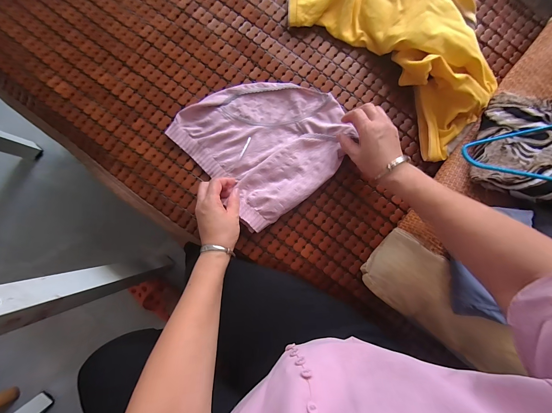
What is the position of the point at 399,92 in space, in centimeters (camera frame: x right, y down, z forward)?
(23.1, -21.3, 46.8)

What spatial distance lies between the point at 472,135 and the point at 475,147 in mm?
41

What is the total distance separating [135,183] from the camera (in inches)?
17.95

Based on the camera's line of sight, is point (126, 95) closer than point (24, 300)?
No

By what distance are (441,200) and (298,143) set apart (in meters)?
0.234

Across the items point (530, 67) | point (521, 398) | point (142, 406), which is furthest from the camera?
point (530, 67)

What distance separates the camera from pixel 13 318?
1.113 feet

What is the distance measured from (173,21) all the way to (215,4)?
8.6 centimetres

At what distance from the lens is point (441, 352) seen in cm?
44.7

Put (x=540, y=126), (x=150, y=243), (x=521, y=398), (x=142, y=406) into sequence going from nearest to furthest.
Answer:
1. (x=521, y=398)
2. (x=142, y=406)
3. (x=540, y=126)
4. (x=150, y=243)

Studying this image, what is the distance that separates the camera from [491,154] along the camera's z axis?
37.6 cm

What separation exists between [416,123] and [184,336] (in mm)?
508

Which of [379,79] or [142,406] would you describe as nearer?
[142,406]

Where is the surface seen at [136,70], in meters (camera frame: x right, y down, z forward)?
(-0.258, -0.252, 0.462)

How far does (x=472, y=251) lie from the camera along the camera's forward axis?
0.983 ft

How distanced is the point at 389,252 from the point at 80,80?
62.6 centimetres

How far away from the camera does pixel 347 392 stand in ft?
0.769

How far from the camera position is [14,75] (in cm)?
46.5

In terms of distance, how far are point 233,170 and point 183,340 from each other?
0.271m

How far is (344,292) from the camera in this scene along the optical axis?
1.482ft

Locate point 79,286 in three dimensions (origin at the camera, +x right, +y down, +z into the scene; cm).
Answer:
(-35.7, 14.5, 45.3)

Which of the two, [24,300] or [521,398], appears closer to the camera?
[521,398]

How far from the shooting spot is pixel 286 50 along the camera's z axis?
0.474m
